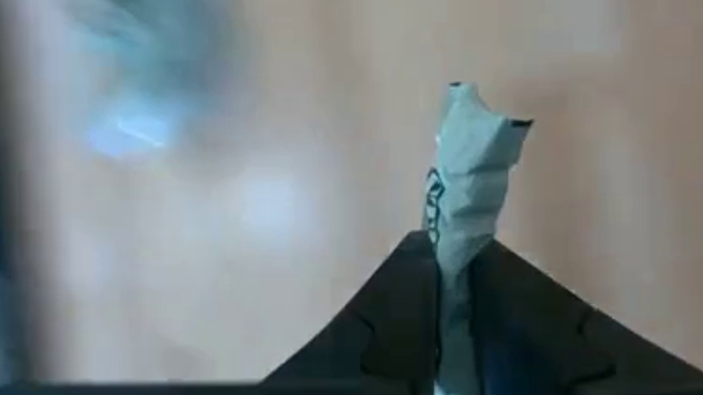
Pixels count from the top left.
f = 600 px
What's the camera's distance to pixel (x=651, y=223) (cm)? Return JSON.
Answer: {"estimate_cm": 16.1}
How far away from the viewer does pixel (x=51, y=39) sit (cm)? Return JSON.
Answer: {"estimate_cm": 41.4}
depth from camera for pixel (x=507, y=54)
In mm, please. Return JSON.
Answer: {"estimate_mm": 186}
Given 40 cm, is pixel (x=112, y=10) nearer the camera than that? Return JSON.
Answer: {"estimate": true}
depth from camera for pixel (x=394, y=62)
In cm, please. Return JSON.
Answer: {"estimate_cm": 21.7}
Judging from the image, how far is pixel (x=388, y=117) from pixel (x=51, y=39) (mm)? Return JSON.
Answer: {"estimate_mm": 300}
